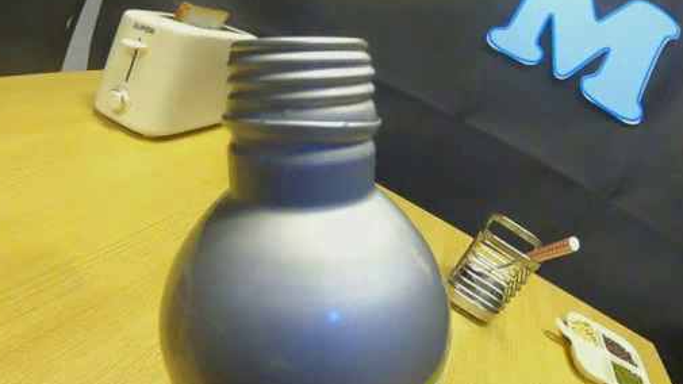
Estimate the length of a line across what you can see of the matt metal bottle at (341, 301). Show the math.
Physical size: about 5.8 cm
Edge pixels: (162, 301), (448, 301)
Size in pixels = 448 - 162 = 286 px
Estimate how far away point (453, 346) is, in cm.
38.4
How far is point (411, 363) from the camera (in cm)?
8.0
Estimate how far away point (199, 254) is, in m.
0.08
